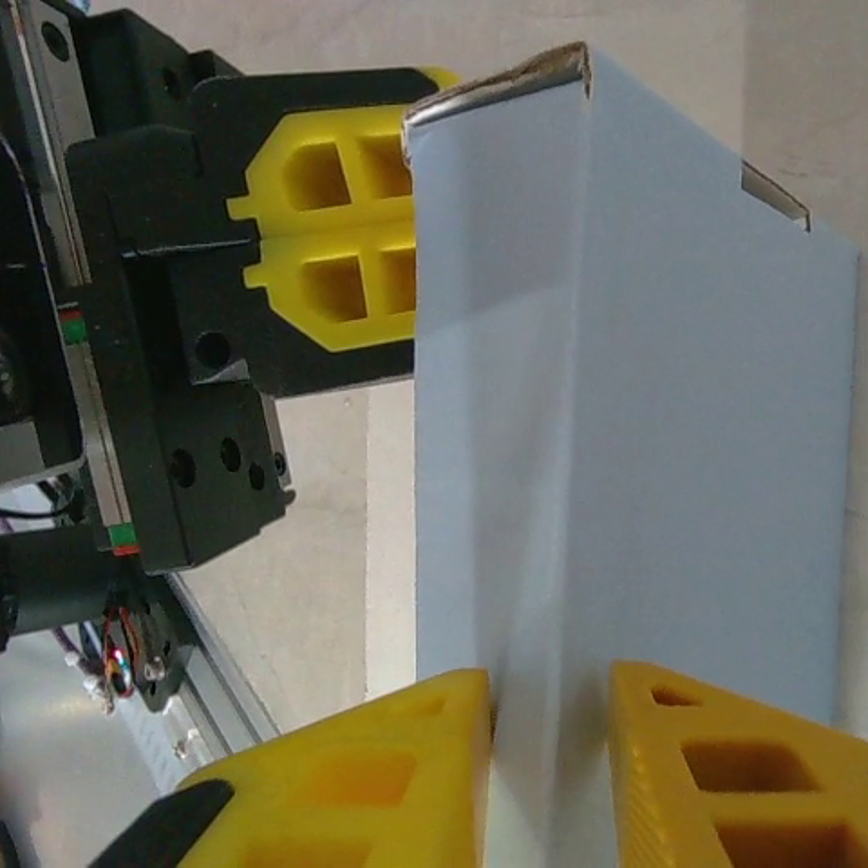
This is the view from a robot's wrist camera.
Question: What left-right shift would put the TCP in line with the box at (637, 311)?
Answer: Right 1.2 centimetres.

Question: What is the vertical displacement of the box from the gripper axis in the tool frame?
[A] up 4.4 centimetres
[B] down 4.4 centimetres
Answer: A

